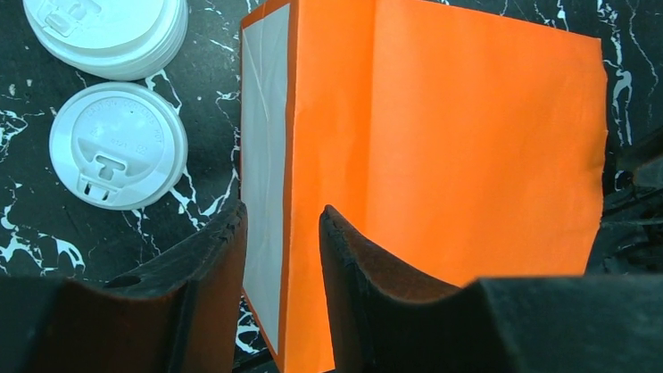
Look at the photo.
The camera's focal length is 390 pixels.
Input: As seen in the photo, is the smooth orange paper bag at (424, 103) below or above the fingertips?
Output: The smooth orange paper bag at (424, 103) appears above the fingertips in the photo.
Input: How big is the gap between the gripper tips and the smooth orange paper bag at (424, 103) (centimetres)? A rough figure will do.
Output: Something like 12 centimetres.
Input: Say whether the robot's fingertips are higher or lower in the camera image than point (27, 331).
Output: In the camera image, the robot's fingertips appear higher than point (27, 331).
